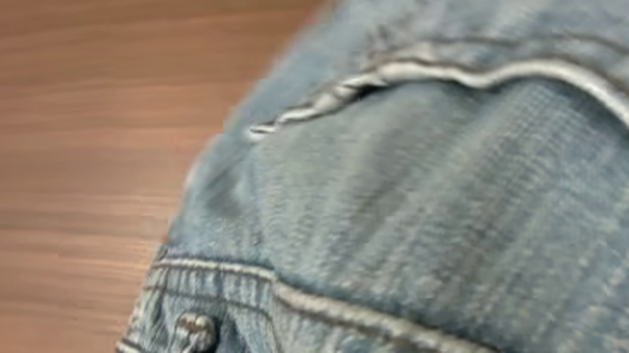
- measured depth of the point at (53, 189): 35.6 centimeters.
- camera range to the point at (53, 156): 36.4 centimeters.
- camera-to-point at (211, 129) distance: 31.3 centimeters.
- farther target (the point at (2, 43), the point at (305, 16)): The point at (2, 43).
